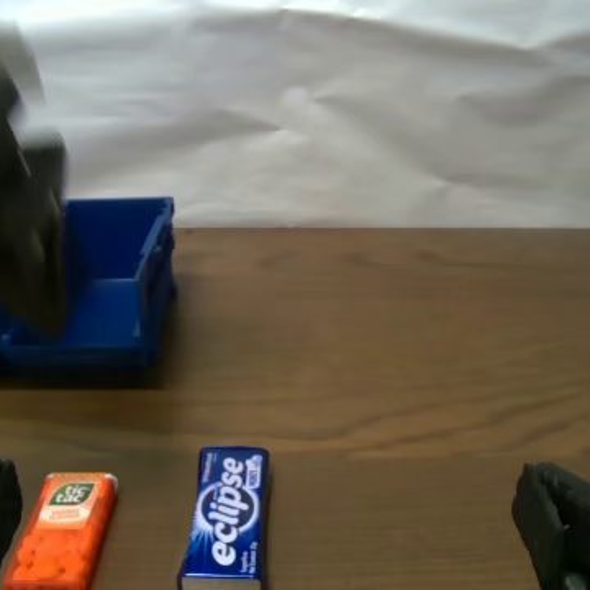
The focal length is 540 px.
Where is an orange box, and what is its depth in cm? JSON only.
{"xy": [58, 549], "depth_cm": 25.4}
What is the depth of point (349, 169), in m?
0.585
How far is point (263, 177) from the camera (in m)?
0.590
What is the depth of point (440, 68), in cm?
53.2
